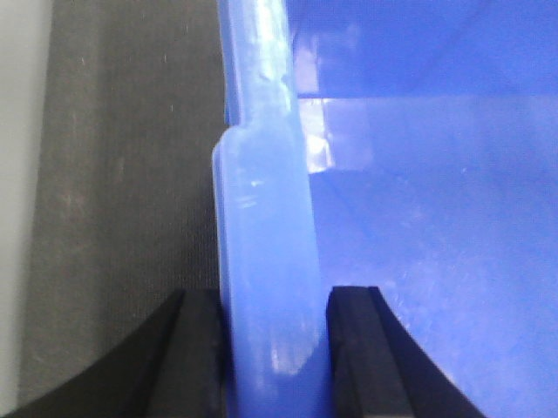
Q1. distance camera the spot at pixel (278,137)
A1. 4 in or so.

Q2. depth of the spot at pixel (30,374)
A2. About 11 in.

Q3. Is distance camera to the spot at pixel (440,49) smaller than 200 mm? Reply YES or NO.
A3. NO.

